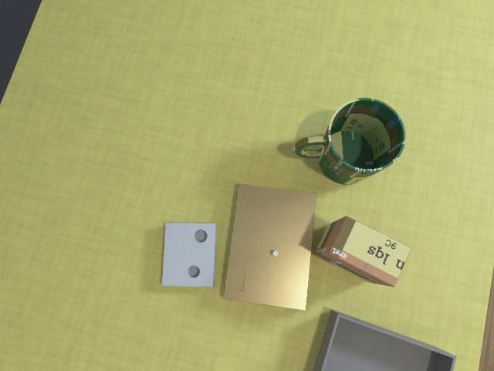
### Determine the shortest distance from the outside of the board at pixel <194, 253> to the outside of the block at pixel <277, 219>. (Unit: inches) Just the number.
0.5

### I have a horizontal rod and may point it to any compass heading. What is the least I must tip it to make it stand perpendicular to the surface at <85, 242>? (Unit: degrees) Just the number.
90

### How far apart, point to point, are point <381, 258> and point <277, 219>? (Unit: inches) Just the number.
5.1

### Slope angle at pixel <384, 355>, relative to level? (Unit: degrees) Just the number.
0

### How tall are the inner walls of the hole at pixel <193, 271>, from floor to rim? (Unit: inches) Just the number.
0.5

